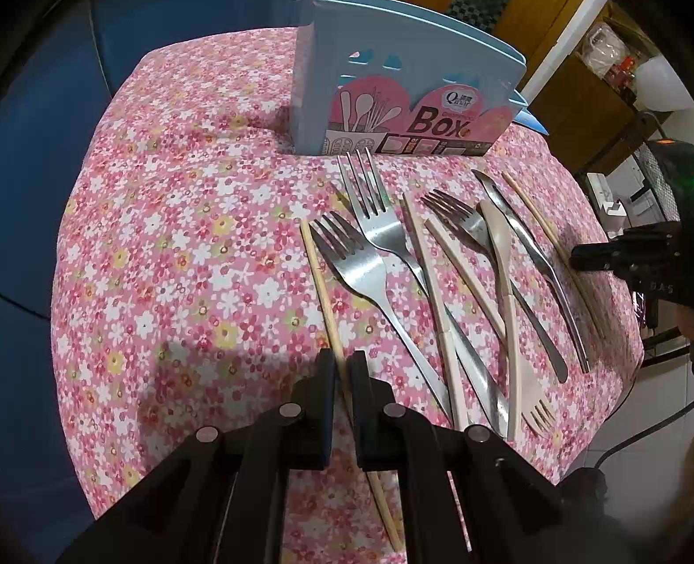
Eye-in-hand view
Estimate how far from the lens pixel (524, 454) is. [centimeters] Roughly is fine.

Around 12 cm

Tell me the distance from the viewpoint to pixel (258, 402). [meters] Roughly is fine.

Around 0.11 m

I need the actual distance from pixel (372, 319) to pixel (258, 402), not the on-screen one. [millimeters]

Around 68 mm

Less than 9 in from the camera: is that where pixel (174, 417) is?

Yep

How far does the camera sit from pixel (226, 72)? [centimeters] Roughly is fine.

Around 20 cm

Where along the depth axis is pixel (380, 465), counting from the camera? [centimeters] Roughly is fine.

Around 6 cm

